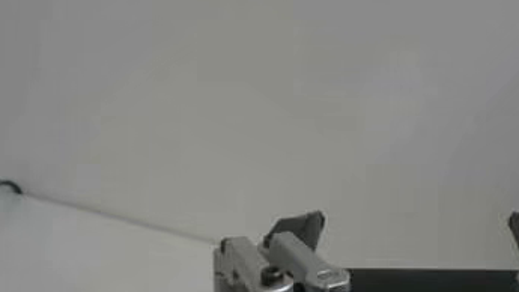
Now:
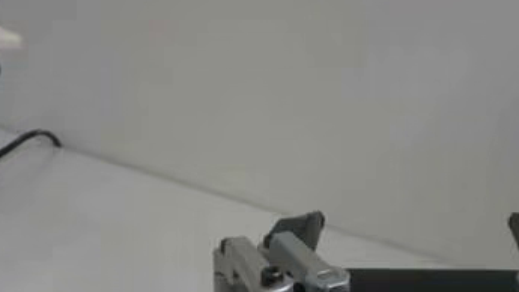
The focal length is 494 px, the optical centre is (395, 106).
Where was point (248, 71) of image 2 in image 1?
[205, 115]
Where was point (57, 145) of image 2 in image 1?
[19, 193]
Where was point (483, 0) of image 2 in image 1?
[424, 43]
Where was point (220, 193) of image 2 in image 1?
[181, 232]
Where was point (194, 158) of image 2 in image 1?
[155, 200]
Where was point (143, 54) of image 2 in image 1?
[102, 102]
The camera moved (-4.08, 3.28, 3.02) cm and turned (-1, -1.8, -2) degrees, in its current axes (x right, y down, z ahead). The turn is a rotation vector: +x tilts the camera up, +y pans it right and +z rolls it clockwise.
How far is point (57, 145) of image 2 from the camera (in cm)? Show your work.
Same point in image 1: (19, 193)
Lens distortion: small
With the camera's turn undone = (19, 193) rotated by (1, 1.8, 2) degrees = (41, 170)
Shift in y = 170 - 145 = 25 px
Pixels from centre = 170 - 106 = 64 px
Depth = (focal length * move down - pixels from centre * move ahead) / shift = (494 * 3.28 - 64 * 3.02) / 25 = (1620.32 - 193.28) / 25 = 1427.04 / 25 = 57.1 cm
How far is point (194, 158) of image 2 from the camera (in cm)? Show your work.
Same point in image 1: (155, 200)
Lens distortion: small
With the camera's turn undone = (155, 200) rotated by (1, 1.8, 2) degrees = (172, 182)
Shift in y = 182 - 158 = 24 px
Pixels from centre = 182 - 106 = 76 px
Depth = (focal length * move down - pixels from centre * move ahead) / shift = (494 * 3.28 - 76 * 3.02) / 24 = (1620.32 - 229.52) / 24 = 1390.8 / 24 = 57.9 cm
